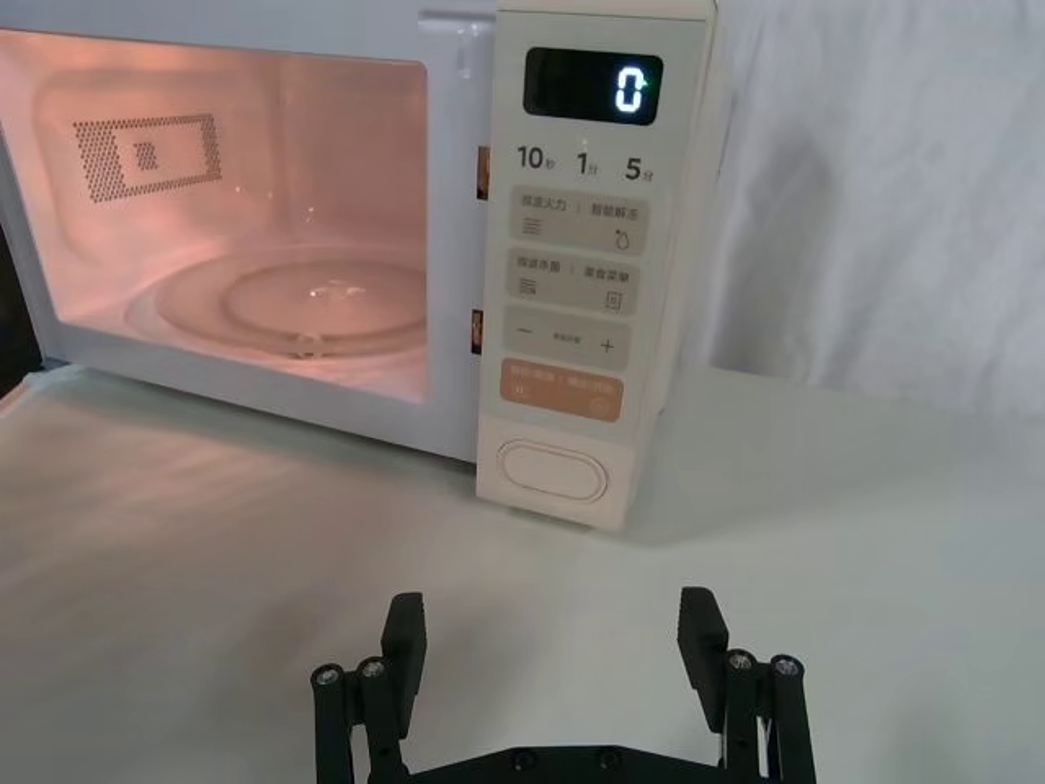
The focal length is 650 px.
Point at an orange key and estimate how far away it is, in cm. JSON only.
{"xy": [562, 394], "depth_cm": 30.2}
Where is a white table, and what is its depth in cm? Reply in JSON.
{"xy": [245, 538], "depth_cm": 32.5}
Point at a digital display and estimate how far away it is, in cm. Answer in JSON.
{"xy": [593, 84], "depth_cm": 24.0}
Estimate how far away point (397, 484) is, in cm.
37.3
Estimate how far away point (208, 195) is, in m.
0.554
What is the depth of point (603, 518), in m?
0.327
